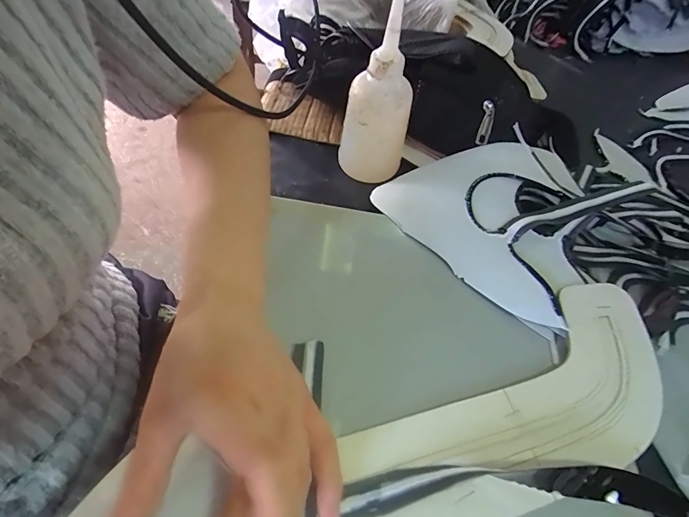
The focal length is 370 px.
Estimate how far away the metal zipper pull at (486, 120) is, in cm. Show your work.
Edge pixels: (491, 101), (481, 145)
Actual size ≈ 4.7 cm
Size in pixels = √((491 − 481)² + (145 − 101)²) = 45 px
Depth = focal length × actual size ÷ size in pixels = 370 × 4.7 ÷ 45 = 38.6 cm
